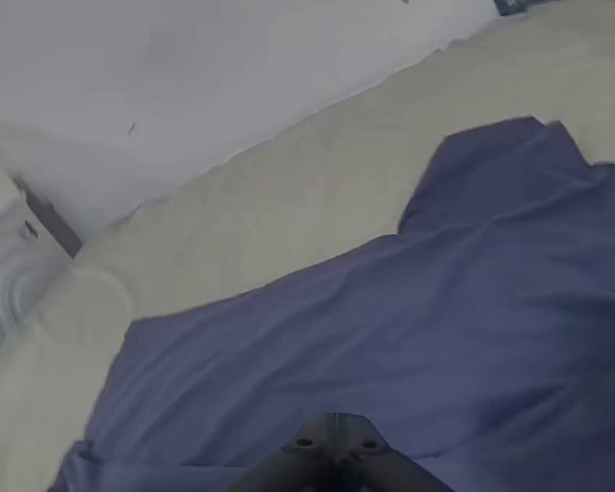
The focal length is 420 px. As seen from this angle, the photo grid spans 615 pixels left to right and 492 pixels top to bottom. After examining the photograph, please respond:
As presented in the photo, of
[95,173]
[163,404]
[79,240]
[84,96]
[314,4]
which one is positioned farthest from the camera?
[79,240]

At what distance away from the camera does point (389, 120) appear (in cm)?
71.9

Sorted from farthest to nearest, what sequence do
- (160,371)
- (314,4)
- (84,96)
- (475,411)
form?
1. (84,96)
2. (314,4)
3. (160,371)
4. (475,411)

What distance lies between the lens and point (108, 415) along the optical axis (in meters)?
0.461

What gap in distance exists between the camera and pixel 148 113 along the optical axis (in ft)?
4.339

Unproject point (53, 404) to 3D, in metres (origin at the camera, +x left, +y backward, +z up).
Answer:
(0.410, -0.572, -0.253)

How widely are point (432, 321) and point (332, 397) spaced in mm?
99

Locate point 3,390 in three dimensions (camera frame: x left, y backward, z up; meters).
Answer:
(0.689, -0.763, -0.325)

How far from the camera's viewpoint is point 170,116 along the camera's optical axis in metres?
1.316

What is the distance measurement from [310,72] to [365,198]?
2.523 ft

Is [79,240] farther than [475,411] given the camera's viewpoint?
Yes

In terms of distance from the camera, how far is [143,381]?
482 millimetres

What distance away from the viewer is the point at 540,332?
0.255 metres

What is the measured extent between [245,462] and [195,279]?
0.369m

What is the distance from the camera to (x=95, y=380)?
553 mm

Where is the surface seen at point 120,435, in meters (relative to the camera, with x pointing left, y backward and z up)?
(0.213, -0.419, -0.213)

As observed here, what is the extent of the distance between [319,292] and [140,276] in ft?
1.671

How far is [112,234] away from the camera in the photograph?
1.312 meters

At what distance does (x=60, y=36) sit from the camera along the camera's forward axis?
3.934 ft

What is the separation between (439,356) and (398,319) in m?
0.059

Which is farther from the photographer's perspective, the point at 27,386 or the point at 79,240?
the point at 79,240

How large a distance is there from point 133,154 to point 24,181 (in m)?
0.655

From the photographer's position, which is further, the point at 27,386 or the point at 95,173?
the point at 95,173
